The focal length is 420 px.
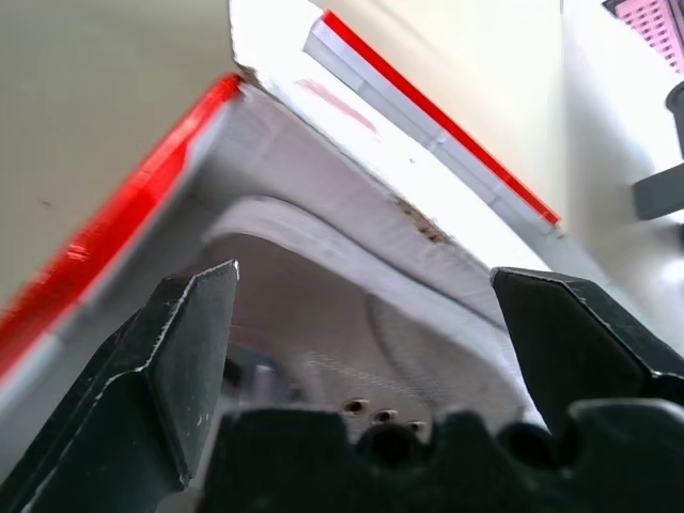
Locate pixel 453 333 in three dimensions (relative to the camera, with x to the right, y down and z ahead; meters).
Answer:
(0.037, 0.025, 0.133)

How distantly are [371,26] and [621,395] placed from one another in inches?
10.46

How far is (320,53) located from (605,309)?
0.624 ft

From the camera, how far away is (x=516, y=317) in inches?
3.60

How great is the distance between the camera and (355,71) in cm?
21.6

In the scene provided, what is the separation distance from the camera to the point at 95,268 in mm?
80

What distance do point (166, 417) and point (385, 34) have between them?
0.902ft

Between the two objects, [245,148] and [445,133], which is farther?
[445,133]

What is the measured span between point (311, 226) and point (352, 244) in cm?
1.4

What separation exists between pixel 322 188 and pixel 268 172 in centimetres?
1.7

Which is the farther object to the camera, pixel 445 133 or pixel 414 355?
pixel 445 133

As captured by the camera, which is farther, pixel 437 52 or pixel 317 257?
pixel 437 52

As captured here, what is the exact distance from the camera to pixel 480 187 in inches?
9.51

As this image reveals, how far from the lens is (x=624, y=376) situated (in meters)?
0.061

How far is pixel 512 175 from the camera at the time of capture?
0.763 feet

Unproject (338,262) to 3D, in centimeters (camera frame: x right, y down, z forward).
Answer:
(0.1, 0.2, 13.1)

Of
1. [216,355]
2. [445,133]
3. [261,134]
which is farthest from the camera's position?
[445,133]

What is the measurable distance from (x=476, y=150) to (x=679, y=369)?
18.7cm

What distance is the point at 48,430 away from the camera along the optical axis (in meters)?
0.053

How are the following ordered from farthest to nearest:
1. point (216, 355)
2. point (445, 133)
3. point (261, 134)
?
1. point (445, 133)
2. point (261, 134)
3. point (216, 355)

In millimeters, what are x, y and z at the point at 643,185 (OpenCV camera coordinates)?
(251, -57, 341)

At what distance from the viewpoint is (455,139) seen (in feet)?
0.738

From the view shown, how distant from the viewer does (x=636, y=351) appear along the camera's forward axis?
6.0cm
